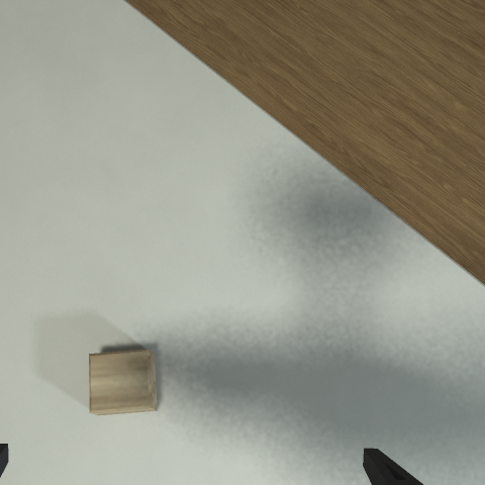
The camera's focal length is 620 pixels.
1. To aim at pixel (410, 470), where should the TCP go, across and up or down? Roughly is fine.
11 cm to the right, 8 cm down.
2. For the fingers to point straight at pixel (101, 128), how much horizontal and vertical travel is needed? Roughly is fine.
6 cm to the left, 10 cm up.
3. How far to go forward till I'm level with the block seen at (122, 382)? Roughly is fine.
15 cm.
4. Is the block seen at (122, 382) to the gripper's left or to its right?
Left.
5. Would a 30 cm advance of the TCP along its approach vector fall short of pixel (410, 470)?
No.
